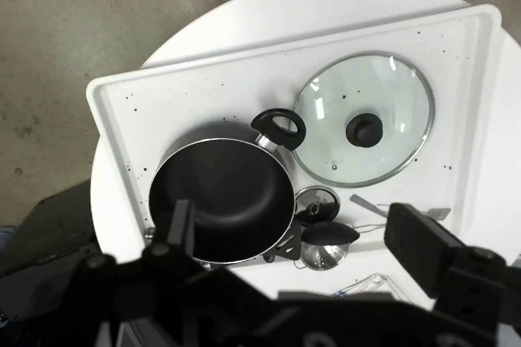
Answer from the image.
What width must the gripper clear to close on the pot handle? Answer in cm. No need to be exact. Format: JSON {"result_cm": 5}
Which is more close to camera, the lid at <363, 106> or the pot handle? Format: JSON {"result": "pot handle"}
Actual length of the pot handle, please. Answer in cm. No need to be exact. Format: JSON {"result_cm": 8}
